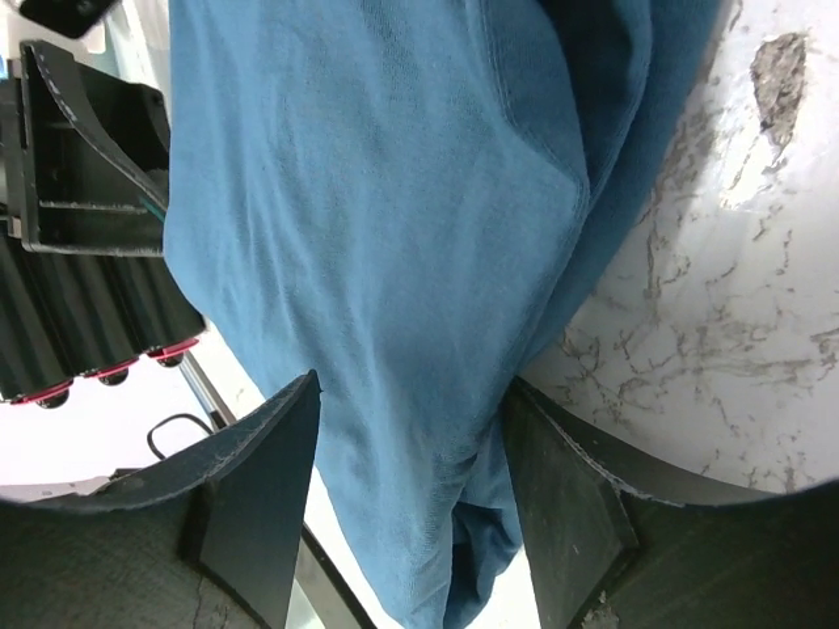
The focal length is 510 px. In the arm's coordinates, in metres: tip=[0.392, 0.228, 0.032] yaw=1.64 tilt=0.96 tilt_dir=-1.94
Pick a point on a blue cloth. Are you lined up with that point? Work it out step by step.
Blue cloth: at (412, 180)
Spot straight below the gripper: (410, 387)
Offset right in the picture: about -0.001 m
Offset up in the picture: about 0.060 m
Picture right, in the arm's axes = (cos(yaw), sin(yaw)) = (cos(1.64), sin(1.64)) = (-0.069, 0.998)
Picture up, in the arm's axes = (-sin(yaw), cos(yaw)) = (-0.998, -0.069)
Move = offset right * picture right + offset up * picture up = -0.001 * (-0.069, 0.998) + 0.060 * (-0.998, -0.069) = (-0.060, -0.005) m
Target = tip + move = (0.392, 0.228) + (-0.060, -0.005) = (0.332, 0.223) m
Distance to move = sqrt((-0.060)^2 + (-0.005)^2) = 0.060 m
Lined up (within 0.02 m)? 0.060 >= 0.02, so no
